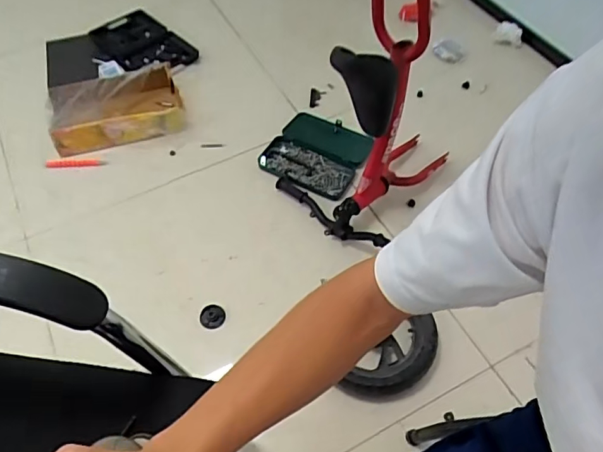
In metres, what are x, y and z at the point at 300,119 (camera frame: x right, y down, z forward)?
(-0.003, -0.298, 1.411)

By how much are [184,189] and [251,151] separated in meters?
0.21

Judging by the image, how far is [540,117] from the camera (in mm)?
308

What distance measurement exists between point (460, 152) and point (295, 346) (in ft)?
3.81

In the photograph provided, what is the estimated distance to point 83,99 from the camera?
1371mm

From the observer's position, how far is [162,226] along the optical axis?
1.24 metres

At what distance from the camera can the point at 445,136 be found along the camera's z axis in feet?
4.63

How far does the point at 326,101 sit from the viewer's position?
1450 millimetres

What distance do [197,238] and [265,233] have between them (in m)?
0.16

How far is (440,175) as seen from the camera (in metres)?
1.35

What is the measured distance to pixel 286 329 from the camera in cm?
42.2

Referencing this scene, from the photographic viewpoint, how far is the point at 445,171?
53.97 inches

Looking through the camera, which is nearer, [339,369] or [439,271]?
[439,271]

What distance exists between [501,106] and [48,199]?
133.2cm

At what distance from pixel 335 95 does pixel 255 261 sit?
564mm

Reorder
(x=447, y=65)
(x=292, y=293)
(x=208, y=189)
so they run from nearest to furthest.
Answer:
1. (x=292, y=293)
2. (x=208, y=189)
3. (x=447, y=65)

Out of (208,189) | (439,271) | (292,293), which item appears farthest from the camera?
(208,189)

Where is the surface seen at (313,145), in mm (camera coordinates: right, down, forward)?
(32, -218, 1365)

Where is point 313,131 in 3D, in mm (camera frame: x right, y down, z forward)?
(32, -258, 1381)

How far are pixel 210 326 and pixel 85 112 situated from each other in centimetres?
68.3

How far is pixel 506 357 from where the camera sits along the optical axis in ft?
3.42

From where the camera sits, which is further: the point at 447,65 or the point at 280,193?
the point at 447,65
